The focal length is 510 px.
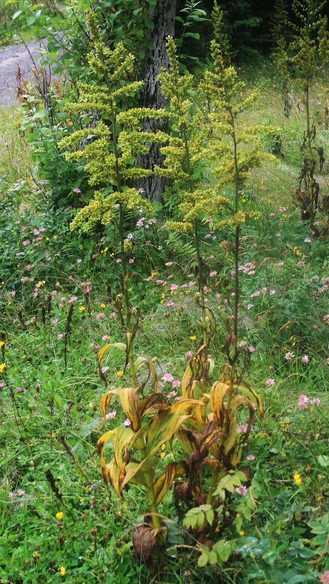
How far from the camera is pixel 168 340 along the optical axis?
140 inches

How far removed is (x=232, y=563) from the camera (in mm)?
2010

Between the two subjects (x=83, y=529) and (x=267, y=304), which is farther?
(x=267, y=304)

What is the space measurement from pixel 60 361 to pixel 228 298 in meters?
1.27

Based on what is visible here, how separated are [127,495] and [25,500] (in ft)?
1.66

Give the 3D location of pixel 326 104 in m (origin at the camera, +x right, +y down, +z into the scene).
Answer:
(2.22, -2.57, 7.04)

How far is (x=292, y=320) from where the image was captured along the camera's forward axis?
326cm

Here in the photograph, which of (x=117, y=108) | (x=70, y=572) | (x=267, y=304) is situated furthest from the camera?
(x=117, y=108)

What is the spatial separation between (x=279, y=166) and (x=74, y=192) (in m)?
2.33

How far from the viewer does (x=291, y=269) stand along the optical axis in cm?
353

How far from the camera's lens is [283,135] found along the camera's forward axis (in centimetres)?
661

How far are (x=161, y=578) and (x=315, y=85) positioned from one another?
9.64 meters

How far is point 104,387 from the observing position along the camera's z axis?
3.15 metres

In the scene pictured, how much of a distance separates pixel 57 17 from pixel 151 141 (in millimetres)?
3757

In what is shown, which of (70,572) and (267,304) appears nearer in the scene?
(70,572)

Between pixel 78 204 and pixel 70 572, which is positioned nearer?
pixel 70 572

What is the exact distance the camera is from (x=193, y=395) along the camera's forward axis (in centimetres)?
223

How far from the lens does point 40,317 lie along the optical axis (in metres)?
4.08

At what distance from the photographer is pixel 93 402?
10.2ft

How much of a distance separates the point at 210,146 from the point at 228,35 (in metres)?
10.4

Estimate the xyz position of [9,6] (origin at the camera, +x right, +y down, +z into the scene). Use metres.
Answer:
(-5.27, -9.75, 17.50)

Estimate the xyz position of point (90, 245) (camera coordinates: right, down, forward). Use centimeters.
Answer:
(-67, -43, 467)

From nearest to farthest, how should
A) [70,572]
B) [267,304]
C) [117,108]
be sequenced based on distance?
[70,572], [267,304], [117,108]
